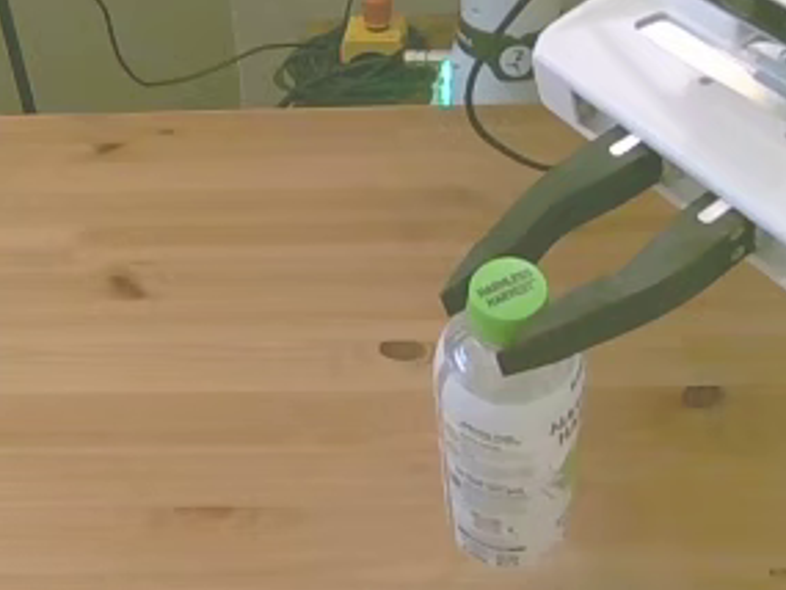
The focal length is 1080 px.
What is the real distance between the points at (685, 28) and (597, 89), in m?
0.05
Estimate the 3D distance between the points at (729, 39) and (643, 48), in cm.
3.4
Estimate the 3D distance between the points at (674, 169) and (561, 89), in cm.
6.3
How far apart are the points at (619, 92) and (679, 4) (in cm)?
5.6
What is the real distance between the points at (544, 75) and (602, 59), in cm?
3.0
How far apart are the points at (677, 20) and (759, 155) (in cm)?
9.1
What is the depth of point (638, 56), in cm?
45.3
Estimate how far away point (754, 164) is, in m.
0.40
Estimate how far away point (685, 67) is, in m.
0.44
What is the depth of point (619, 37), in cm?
46.5
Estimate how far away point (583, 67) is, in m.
0.46
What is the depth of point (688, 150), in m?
0.41
